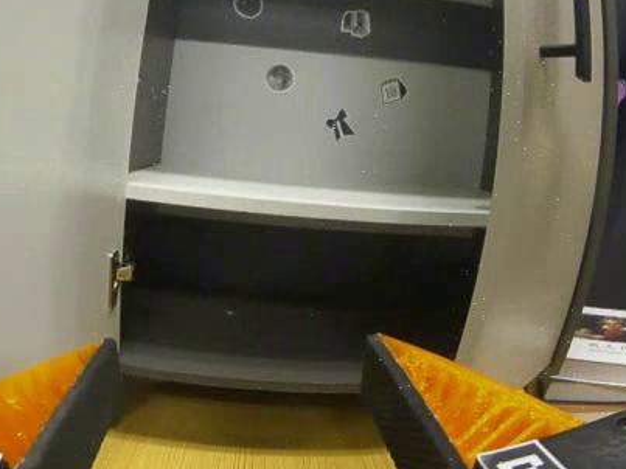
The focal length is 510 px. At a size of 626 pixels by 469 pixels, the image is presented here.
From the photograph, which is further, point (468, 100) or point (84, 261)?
point (468, 100)

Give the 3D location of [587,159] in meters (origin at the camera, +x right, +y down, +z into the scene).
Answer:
(0.283, -0.070, 0.450)

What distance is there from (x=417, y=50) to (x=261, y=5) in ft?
0.779

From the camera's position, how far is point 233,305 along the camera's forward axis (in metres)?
0.647

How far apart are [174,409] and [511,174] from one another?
19.12 inches

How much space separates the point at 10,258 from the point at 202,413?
1.436ft

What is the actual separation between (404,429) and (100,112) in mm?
296

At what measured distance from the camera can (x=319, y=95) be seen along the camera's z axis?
0.667 metres

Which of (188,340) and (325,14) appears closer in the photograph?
(188,340)

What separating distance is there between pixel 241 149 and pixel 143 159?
0.550 ft

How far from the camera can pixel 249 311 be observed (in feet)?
2.080

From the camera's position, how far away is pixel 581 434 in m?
0.090

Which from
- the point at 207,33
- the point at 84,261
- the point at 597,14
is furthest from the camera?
the point at 207,33

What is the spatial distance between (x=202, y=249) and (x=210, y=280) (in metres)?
0.055

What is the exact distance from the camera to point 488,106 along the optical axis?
2.308ft

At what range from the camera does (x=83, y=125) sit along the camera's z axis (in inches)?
11.02

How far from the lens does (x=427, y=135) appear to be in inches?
27.81

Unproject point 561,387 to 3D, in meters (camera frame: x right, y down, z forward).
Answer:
(0.314, 0.235, 0.550)

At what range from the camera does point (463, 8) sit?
65.0 centimetres

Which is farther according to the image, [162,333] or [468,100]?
[468,100]

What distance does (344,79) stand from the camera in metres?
0.664

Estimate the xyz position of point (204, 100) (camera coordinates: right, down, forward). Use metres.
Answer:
(-0.150, -0.209, 0.650)

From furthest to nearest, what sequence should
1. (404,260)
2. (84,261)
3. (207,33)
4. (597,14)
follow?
1. (404,260)
2. (207,33)
3. (597,14)
4. (84,261)
